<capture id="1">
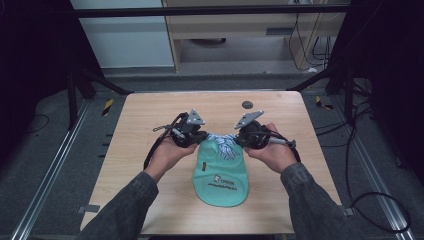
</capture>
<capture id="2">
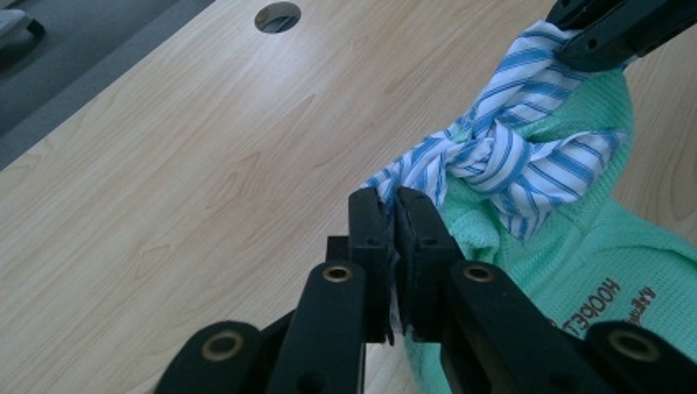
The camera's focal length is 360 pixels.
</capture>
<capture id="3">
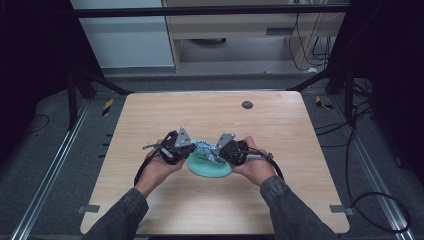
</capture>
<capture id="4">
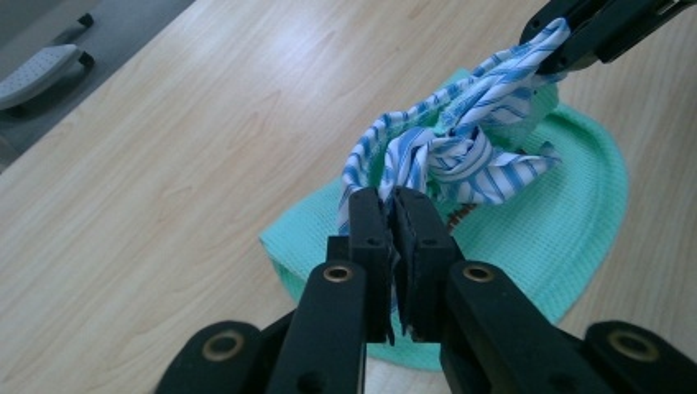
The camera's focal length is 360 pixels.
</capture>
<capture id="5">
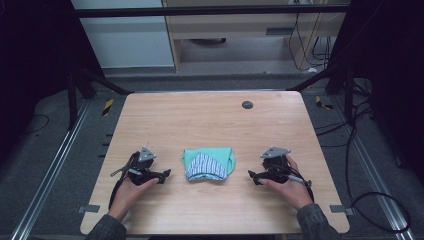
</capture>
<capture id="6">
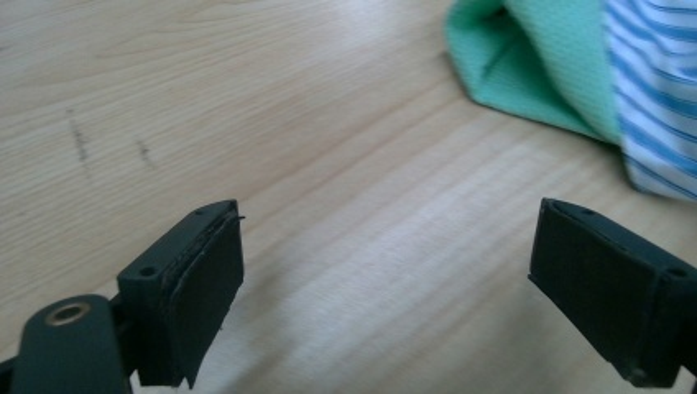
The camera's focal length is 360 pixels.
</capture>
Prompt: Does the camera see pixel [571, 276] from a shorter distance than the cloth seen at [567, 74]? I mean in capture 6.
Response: Yes

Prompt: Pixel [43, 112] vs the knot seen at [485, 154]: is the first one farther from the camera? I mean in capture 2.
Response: Yes

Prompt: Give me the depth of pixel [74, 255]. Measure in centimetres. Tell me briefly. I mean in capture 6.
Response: Pixel [74, 255] lies at roughly 12.0 centimetres from the camera.

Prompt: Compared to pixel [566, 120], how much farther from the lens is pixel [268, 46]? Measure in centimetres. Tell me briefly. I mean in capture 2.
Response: The front-to-back separation from pixel [566, 120] back to pixel [268, 46] is 22.9 centimetres.

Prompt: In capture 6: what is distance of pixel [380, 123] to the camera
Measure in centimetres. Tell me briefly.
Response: The depth of pixel [380, 123] is 14.0 centimetres.

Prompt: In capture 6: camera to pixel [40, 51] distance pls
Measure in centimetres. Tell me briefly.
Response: Pixel [40, 51] appears at a camera distance of 16.4 centimetres.

